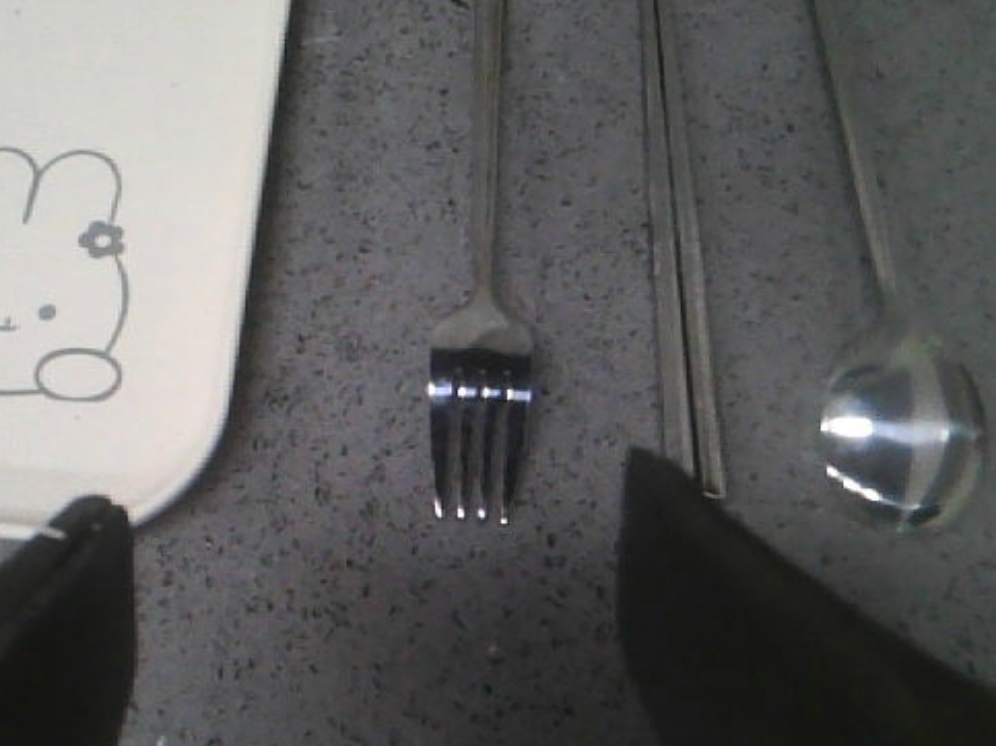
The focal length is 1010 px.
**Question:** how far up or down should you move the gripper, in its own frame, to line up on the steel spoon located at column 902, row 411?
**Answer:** Move 4.1 centimeters down.

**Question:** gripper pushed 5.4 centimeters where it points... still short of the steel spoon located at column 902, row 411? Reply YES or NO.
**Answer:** YES

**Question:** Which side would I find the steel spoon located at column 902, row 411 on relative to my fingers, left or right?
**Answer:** For the steel spoon located at column 902, row 411, it's right.

